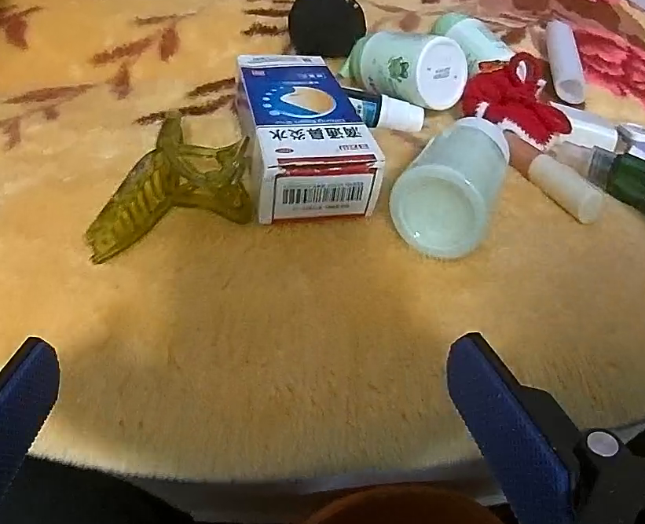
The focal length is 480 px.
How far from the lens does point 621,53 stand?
0.440m

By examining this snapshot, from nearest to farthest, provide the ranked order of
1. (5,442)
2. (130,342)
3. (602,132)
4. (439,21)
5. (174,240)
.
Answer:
(5,442)
(130,342)
(174,240)
(602,132)
(439,21)

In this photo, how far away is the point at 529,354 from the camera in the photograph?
180 mm

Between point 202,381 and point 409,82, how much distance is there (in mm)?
206

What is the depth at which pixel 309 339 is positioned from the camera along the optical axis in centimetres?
17.6

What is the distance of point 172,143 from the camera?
19.3 centimetres

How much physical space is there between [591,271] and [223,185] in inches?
6.72

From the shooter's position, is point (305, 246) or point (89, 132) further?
point (89, 132)

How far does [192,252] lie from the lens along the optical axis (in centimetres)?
18.8

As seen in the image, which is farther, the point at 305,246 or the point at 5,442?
the point at 305,246

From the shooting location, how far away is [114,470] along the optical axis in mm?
167

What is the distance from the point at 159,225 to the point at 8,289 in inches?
2.71

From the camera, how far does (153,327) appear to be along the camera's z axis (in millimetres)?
169

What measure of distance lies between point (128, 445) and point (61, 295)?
0.062 metres

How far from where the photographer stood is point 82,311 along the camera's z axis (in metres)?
0.164

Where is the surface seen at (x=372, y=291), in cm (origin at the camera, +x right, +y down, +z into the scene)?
(2.0, 1.2, 18.7)

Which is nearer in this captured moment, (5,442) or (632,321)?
(5,442)

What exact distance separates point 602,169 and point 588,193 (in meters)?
0.057

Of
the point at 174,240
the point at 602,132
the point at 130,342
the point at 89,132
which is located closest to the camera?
the point at 130,342

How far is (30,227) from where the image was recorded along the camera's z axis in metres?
0.179

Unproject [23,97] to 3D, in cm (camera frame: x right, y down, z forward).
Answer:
(-19.7, -10.7, 26.3)

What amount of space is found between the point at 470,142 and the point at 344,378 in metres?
0.108

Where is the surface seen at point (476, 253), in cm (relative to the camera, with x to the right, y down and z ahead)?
(6.6, -0.3, 20.0)
